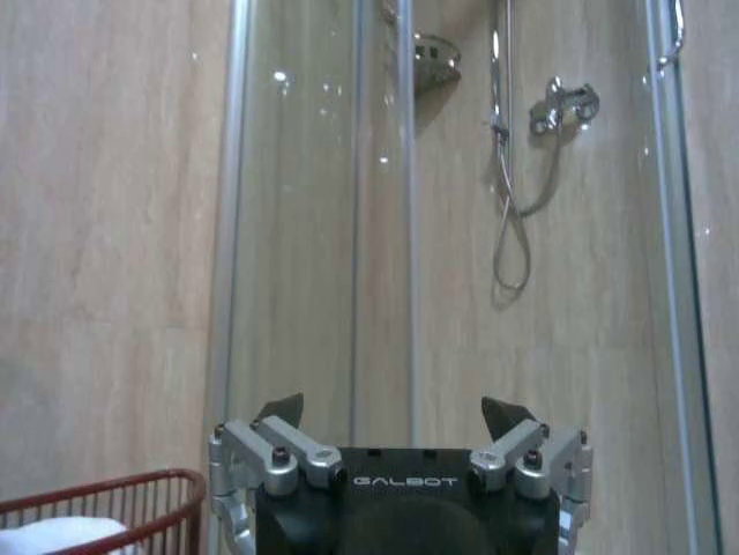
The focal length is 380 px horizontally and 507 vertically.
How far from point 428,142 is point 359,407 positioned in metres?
1.138

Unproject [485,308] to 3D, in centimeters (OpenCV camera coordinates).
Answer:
(37.8, 7.5, 133.5)

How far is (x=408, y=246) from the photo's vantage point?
0.611 metres

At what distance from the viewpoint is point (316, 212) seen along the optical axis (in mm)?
713

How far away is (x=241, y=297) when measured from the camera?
80.0 cm

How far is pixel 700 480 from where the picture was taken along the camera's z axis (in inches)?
25.99

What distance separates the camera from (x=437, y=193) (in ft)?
4.923

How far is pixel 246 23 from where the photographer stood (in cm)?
89.7

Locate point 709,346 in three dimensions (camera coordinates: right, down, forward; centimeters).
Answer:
(85.5, 13.0, 97.6)

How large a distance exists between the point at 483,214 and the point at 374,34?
823 millimetres

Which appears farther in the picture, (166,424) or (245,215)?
(245,215)

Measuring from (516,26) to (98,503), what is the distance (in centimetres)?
158.4

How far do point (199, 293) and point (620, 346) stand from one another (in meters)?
1.133

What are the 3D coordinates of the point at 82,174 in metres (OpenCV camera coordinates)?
(-0.507, -0.135, 0.635)

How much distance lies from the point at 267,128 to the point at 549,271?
36.58 inches

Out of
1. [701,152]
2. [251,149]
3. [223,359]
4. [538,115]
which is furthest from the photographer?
[538,115]

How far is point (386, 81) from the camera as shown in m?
0.663

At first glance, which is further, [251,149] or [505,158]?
[505,158]

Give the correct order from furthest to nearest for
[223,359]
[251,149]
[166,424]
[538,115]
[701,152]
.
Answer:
[538,115] > [701,152] > [251,149] > [223,359] > [166,424]

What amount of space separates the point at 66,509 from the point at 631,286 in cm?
134.5

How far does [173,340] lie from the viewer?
2.394 ft

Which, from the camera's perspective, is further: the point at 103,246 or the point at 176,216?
the point at 176,216

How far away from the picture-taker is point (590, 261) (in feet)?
3.842
